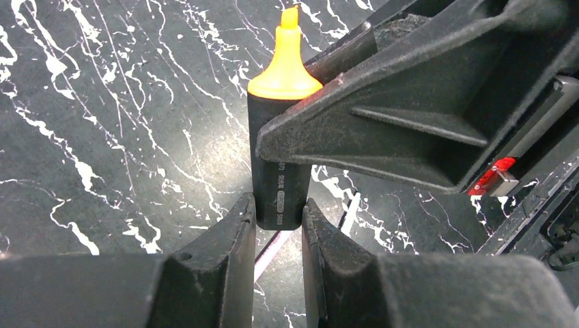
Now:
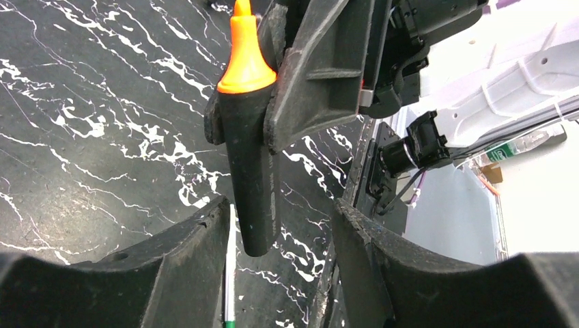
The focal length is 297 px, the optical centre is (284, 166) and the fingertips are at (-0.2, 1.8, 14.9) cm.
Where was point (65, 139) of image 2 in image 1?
[235, 96]
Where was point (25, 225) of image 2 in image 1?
[193, 159]
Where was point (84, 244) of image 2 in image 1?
[225, 187]
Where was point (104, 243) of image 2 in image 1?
[239, 191]
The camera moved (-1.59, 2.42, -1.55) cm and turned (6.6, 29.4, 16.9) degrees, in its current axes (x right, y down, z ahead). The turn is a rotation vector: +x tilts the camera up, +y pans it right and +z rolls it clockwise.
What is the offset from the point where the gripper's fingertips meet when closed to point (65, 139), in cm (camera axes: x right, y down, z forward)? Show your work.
Match in image 1: (235, 96)
Lens distortion: small, but the shift is too small to rely on once the turn is undone
Depth by eye ≈ 26.8 cm
Right of the camera ≈ -20.0 cm
Down from the camera ≈ -2.5 cm
Offset = (right, down, depth) − fingertips = (-20.0, -2.5, 26.8) − (-0.2, 1.8, 14.9) = (-19.8, -4.3, 11.9) cm
Would the fingertips close on that exact spot? no
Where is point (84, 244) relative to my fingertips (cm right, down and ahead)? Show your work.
Match in image 1: (225, 187)
Lens distortion: small, but the shift is too small to rely on once the turn is undone
Depth by eye ≈ 24.9 cm
Right of the camera ≈ -17.0 cm
Down from the camera ≈ 6.6 cm
Offset = (right, down, depth) − fingertips = (-17.0, 6.6, 24.9) − (-0.2, 1.8, 14.9) = (-16.8, 4.8, 10.0) cm
Would the fingertips close on that exact spot? no
